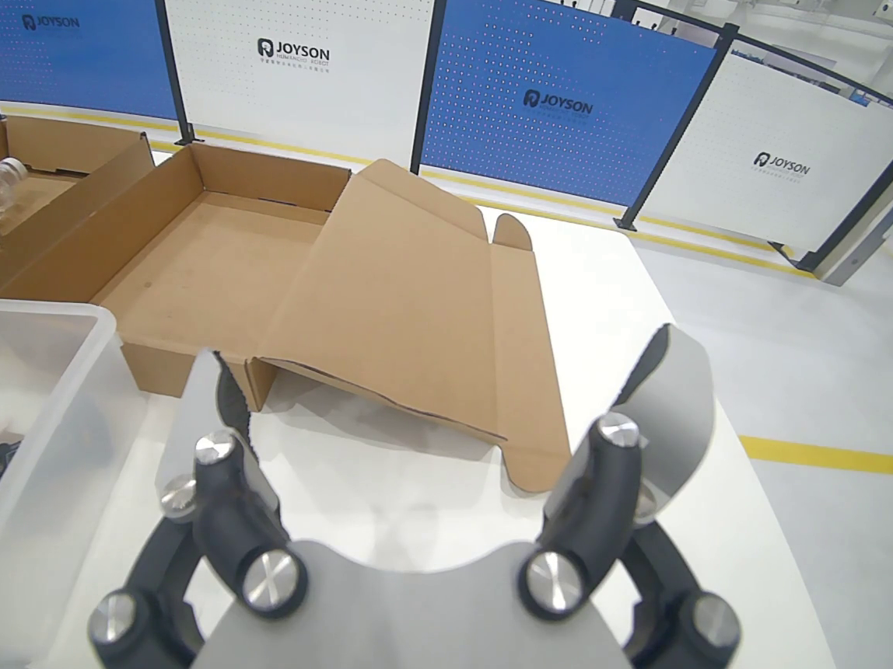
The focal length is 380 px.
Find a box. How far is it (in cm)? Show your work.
Pixel: (371, 282)
Opposite edges: (75, 225), (550, 350)
Size in pixels = √((550 - 75)² + (350 - 225)²) = 491 px
True size ≈ 47.8 cm
Depth = focal length × true size / size in pixels = 380 × 47.8 / 491 = 37.0 cm
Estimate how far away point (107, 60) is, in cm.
207.3
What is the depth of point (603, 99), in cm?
198.3
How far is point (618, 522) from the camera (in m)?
0.067
